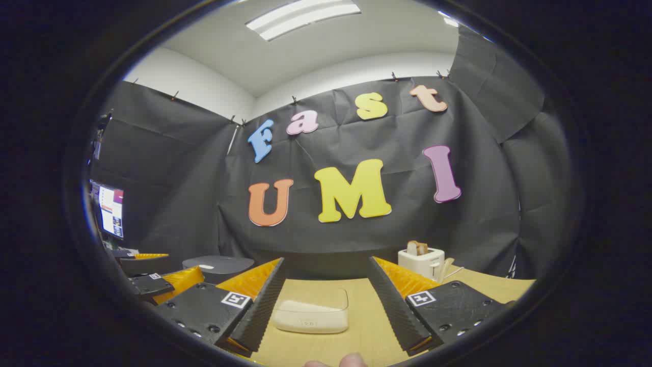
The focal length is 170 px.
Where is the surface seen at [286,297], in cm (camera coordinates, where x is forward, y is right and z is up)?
(61.1, -16.3, -49.6)

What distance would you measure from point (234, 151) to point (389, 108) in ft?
4.05

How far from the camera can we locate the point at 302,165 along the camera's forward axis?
0.98 m

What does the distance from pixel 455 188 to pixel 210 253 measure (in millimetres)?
1560

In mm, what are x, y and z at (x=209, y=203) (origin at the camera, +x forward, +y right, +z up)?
(1023, -832, -38)

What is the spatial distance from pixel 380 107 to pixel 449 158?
540 mm

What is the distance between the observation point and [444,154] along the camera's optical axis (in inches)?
26.40

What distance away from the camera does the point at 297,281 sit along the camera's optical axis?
0.81 meters

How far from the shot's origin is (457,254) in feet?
1.97

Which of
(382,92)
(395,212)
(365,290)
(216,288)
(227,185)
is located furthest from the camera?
(227,185)

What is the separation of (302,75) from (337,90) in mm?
1433

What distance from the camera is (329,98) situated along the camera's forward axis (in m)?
1.04

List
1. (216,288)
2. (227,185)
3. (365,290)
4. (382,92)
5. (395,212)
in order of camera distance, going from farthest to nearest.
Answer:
(227,185) > (382,92) > (395,212) > (365,290) > (216,288)

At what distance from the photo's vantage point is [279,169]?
3.391ft

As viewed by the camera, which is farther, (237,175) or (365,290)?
(237,175)

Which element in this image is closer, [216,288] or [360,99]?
[216,288]

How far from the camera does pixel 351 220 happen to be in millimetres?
801

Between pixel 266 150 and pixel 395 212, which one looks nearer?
pixel 395 212

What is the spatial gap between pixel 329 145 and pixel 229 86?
2.10 meters

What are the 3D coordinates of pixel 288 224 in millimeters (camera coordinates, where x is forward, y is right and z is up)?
(909, -193, -160)

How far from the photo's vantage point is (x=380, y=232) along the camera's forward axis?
29.20 inches

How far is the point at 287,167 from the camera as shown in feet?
3.34

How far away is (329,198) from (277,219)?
0.33m
